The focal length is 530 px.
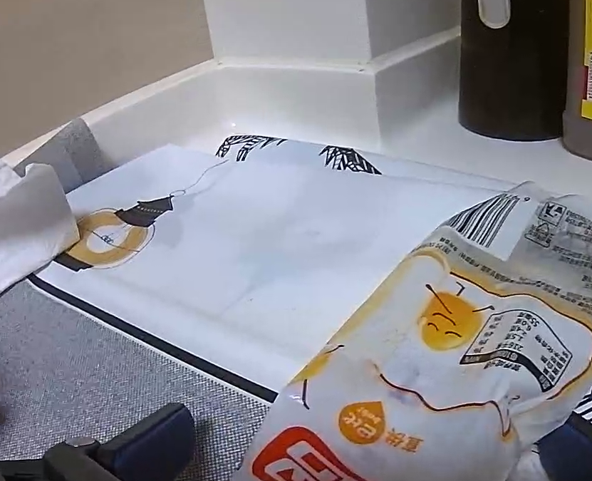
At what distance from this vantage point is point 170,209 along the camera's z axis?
0.288 m

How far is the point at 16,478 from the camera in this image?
0.077 m

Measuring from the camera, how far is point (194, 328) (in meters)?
0.202

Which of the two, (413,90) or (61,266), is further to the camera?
(413,90)

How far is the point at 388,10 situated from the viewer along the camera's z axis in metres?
0.318

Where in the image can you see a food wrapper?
[444, 372]

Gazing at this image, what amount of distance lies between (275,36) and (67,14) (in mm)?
142

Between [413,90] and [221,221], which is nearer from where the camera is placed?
[221,221]

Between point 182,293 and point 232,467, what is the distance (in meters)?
0.091

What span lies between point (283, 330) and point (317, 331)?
1.3 cm

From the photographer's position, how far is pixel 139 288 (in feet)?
0.756

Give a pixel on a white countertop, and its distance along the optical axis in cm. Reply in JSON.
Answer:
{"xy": [302, 108], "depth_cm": 35.9}

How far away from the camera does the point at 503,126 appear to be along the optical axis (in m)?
0.322

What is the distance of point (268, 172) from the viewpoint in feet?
1.008

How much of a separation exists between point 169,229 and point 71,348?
85mm

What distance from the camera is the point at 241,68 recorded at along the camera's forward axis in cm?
37.5

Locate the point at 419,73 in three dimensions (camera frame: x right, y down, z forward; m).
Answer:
(0.081, -0.115, 0.348)

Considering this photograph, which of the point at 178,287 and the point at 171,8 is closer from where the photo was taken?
the point at 178,287

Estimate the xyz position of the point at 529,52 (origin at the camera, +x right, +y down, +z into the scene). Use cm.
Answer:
(13.6, -11.7, 28.8)

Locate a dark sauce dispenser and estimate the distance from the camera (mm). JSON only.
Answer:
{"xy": [509, 16], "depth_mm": 267}
